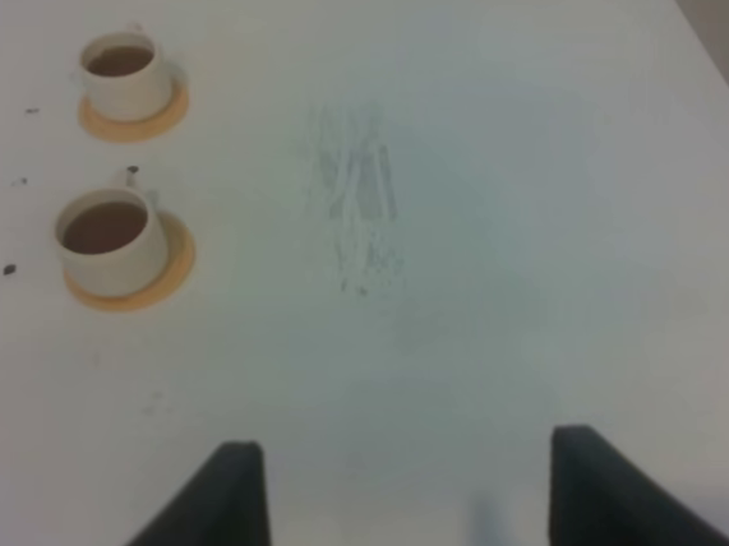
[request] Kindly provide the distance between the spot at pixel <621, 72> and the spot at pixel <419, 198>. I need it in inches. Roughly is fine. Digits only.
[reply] 7
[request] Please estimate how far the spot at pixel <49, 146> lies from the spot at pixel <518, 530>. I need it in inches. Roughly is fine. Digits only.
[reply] 15
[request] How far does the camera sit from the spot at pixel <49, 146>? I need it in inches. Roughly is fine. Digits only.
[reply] 21
